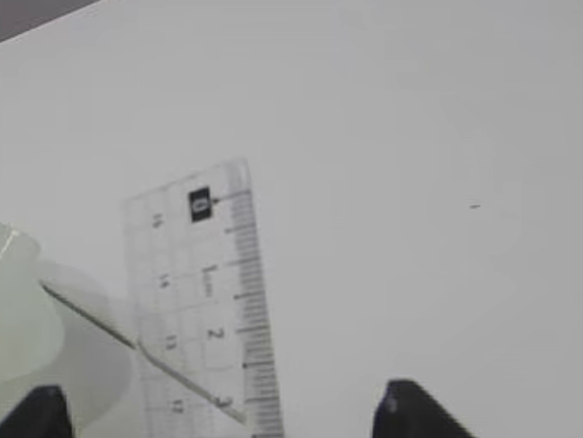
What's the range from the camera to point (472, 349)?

about 338 mm

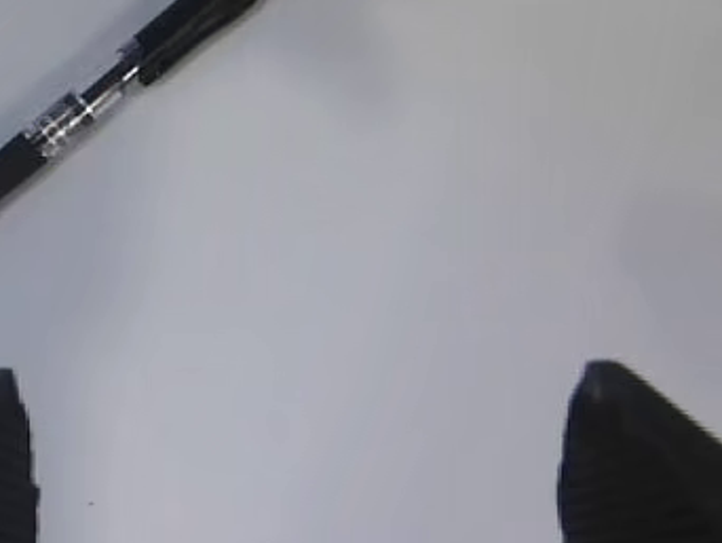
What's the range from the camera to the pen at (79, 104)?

about 296 mm

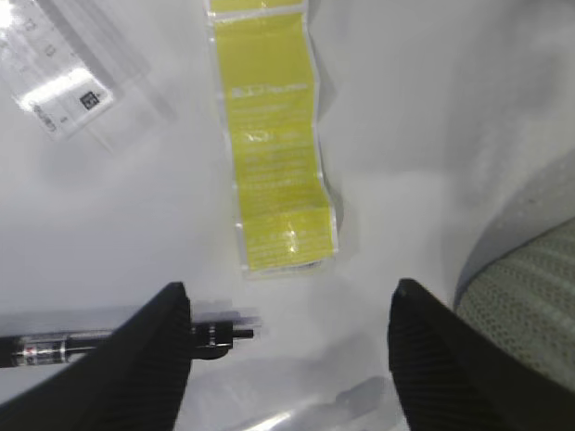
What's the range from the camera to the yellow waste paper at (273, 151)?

about 184 mm

